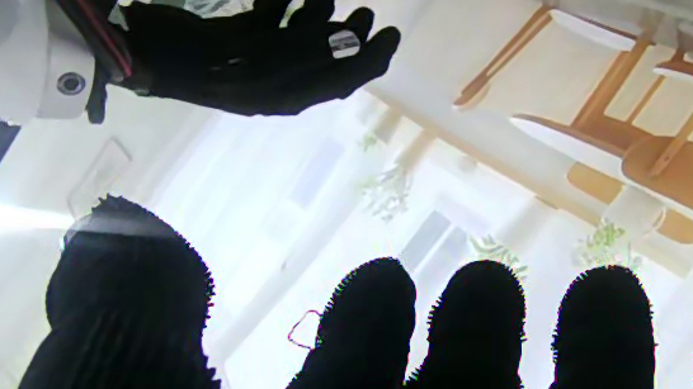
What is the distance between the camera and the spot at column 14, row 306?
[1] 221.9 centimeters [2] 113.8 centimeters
2

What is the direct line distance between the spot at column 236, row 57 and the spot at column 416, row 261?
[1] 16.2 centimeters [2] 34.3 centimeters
2

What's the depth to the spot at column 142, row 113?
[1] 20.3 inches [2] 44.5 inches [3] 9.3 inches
2

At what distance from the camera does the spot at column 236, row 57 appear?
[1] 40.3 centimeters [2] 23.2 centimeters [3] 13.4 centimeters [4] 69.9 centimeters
1

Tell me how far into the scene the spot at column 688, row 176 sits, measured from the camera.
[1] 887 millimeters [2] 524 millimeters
2

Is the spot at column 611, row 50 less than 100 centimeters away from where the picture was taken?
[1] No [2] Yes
2

